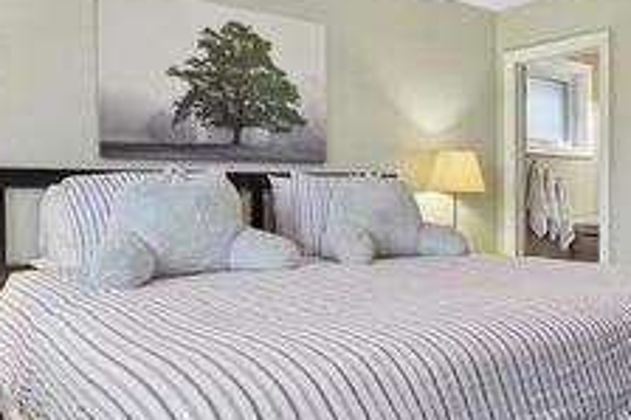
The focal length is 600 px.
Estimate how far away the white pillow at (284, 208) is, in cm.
274.6
